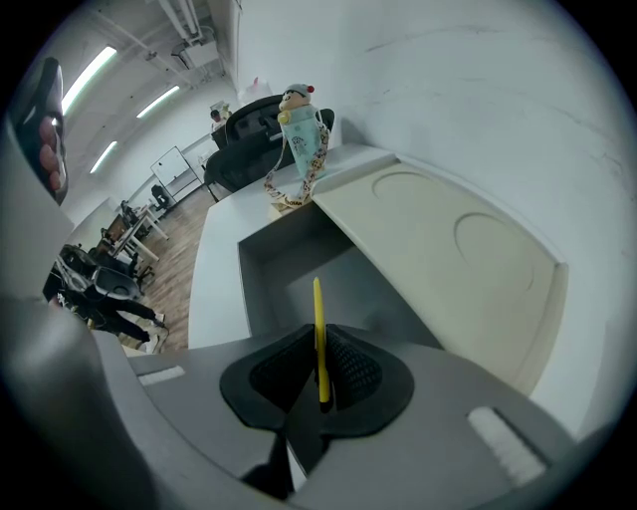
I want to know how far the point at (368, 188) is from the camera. I'd estimate 0.159m.
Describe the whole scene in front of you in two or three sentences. A white work surface stands against a white wall, with an open grey compartment, a large cream-coloured panel and a light blue-green cup-like item with a cartoon figure on top. Behind it is an office-like room with black chairs, desks, a whiteboard, a wood-look floor and long ceiling lights. A person in dark trousers is partly visible on the left.
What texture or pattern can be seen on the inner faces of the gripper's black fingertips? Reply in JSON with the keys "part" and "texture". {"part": "inner faces of the black fingertips", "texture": "a fine grid of small raised bumps"}
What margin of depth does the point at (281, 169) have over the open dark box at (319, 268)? It's 0.299m deeper.
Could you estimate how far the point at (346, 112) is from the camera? Close to 0.435m.
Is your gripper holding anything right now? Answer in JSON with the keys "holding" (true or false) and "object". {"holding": true, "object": "a thin yellow stick-like object"}
